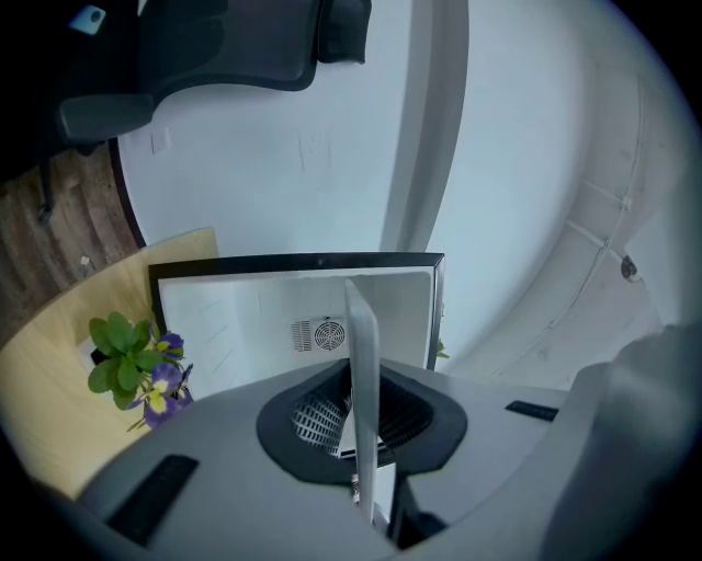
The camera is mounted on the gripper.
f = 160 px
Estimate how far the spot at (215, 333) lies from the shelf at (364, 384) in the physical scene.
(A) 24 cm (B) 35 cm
B
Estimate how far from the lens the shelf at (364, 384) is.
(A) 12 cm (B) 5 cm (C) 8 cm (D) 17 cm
C
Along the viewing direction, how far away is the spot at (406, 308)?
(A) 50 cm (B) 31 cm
B
